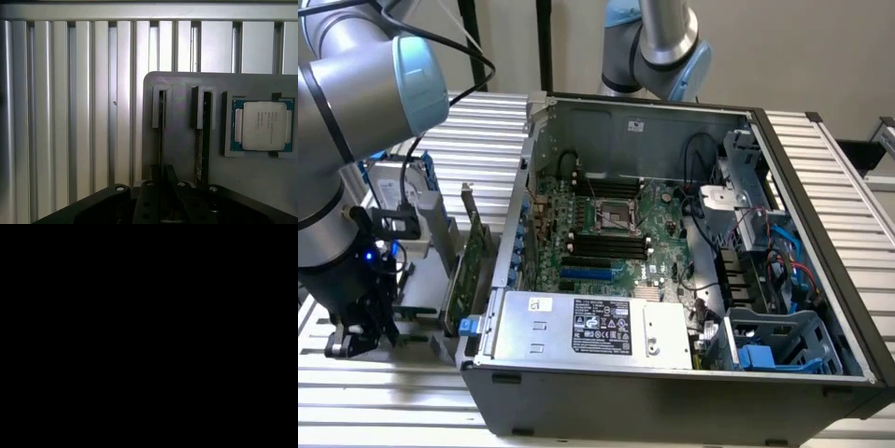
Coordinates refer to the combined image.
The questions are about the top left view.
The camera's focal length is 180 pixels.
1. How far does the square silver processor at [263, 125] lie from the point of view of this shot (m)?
About 0.156 meters
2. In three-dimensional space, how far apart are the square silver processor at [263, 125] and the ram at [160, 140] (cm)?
About 8.9 centimeters
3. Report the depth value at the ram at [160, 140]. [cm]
About 16.2 centimeters
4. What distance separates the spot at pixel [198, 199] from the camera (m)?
About 0.088 meters
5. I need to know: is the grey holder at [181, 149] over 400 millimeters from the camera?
No
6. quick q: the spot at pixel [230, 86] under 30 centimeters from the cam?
Yes
